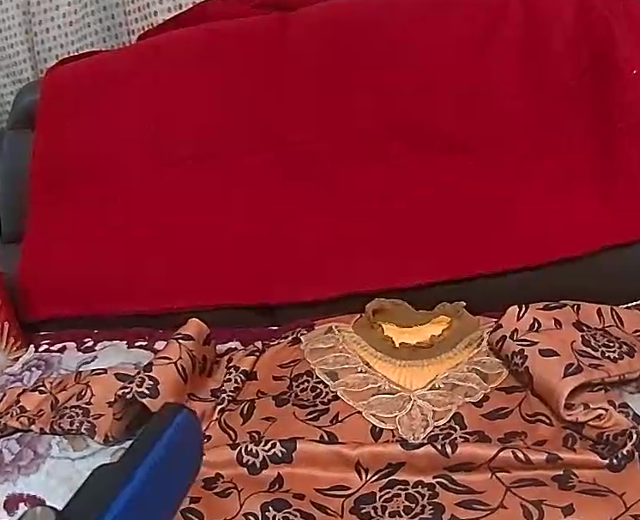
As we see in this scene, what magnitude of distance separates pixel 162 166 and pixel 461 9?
1.855 feet

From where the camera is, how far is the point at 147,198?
875mm

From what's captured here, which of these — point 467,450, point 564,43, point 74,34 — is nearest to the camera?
point 467,450

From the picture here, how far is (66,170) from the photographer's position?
36.73 inches

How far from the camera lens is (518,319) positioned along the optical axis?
0.60 m

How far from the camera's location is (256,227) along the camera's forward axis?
816 millimetres

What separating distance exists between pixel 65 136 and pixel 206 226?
0.39 metres

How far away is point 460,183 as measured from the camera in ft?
2.48

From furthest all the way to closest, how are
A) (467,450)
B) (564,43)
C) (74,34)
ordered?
(74,34) > (564,43) > (467,450)

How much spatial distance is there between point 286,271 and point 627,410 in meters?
0.51

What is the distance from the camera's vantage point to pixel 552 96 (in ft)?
2.42

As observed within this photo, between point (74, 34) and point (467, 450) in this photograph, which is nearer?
point (467, 450)

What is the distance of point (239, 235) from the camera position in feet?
2.69

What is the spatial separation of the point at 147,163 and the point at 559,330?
708mm

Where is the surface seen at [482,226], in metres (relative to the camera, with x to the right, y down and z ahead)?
(0.233, -0.048, 0.739)

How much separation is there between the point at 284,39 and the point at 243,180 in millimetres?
255

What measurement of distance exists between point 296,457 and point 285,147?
1.618ft

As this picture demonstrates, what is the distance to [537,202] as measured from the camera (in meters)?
0.73

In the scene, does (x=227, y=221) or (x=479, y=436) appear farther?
(x=227, y=221)

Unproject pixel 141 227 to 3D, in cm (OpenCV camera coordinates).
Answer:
(-30.3, -5.2, 86.4)

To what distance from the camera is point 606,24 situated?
28.49 inches

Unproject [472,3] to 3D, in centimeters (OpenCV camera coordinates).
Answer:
(23.8, -42.0, 76.9)

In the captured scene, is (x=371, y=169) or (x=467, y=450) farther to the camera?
(x=371, y=169)
